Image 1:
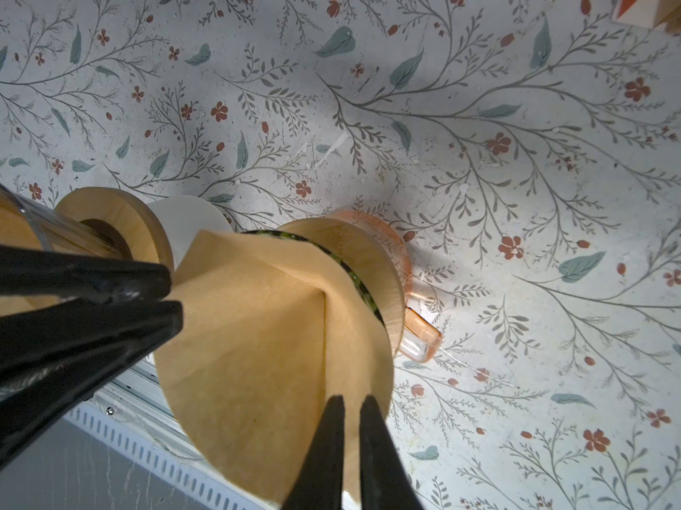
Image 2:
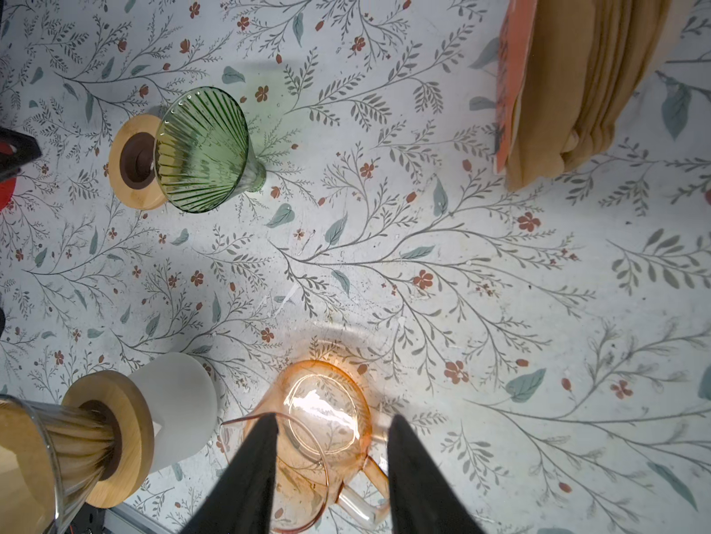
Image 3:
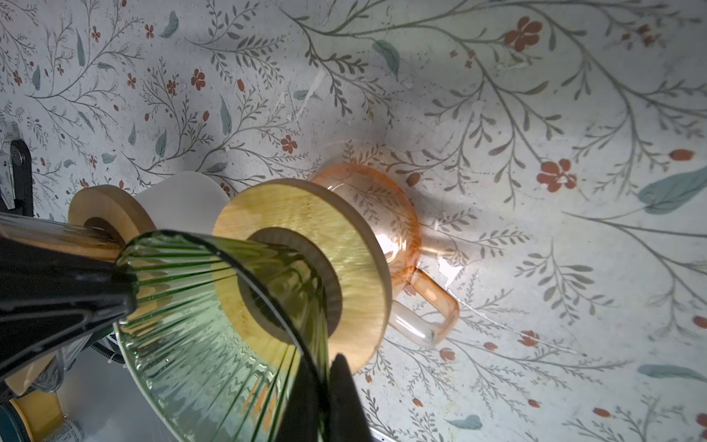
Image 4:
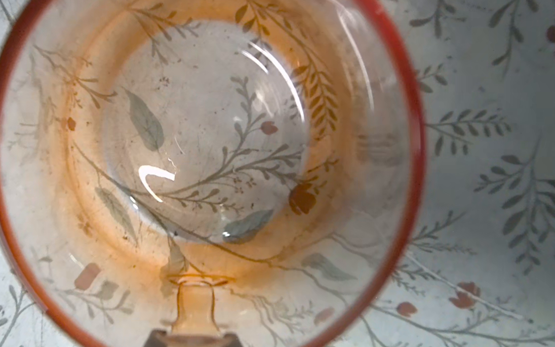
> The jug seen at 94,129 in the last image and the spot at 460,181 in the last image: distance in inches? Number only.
6.1
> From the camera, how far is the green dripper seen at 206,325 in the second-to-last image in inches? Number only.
5.2
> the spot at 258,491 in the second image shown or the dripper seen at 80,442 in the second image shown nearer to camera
spot at 258,491 in the second image shown
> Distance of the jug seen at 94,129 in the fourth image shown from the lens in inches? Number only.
5.1
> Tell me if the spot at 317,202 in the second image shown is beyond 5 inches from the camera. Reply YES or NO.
YES
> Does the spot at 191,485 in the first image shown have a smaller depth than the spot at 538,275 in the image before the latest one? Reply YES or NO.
NO
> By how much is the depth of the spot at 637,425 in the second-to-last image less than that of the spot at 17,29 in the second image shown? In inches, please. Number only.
8.3
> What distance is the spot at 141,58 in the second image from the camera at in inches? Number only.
13.8
